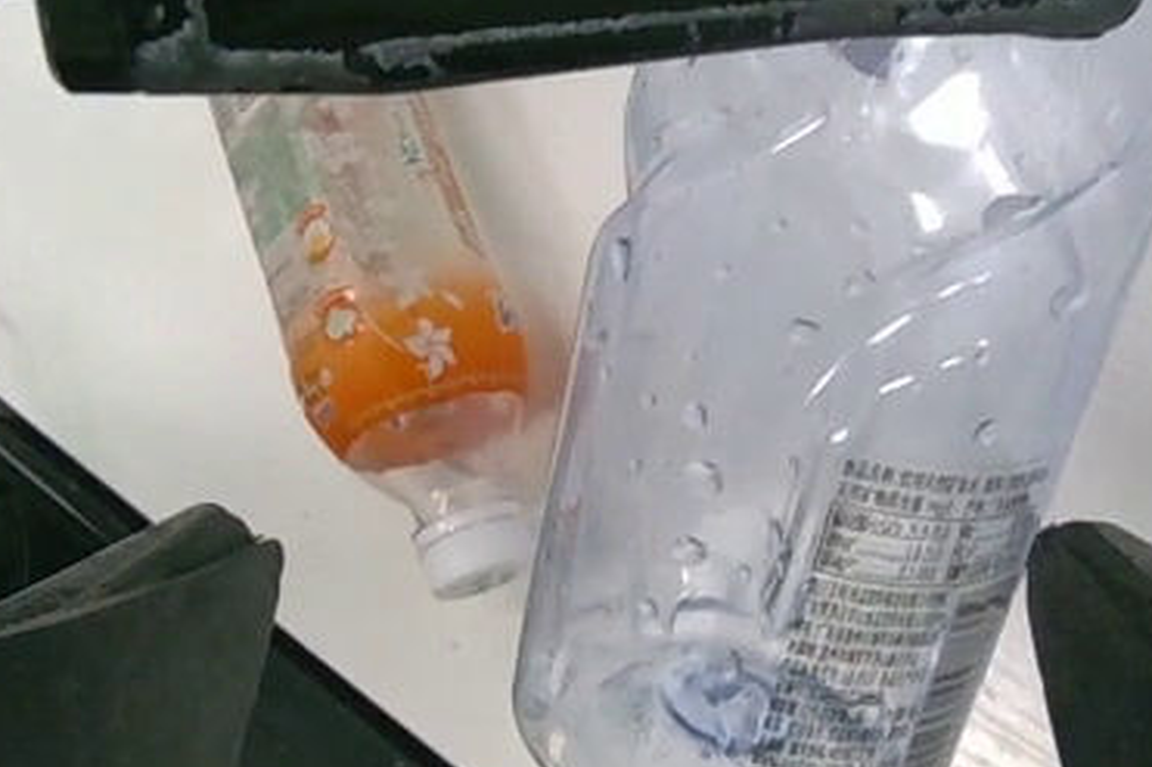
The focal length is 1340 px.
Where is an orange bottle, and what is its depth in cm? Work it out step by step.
Position in the image: (408, 346)
Endpoints: (291, 363), (508, 299)
Size in the image = sqrt((508 - 291)**2 + (363 - 299)**2) = 226 px
Real size ~ 6.0 cm
Distance = focal length * real size / size in the image = 1340 * 6.0 / 226 = 35.6 cm
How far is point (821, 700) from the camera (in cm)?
13.4
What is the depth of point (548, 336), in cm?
39.9
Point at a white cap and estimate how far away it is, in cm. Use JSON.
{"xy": [470, 548], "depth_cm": 34.9}
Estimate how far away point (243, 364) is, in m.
0.450
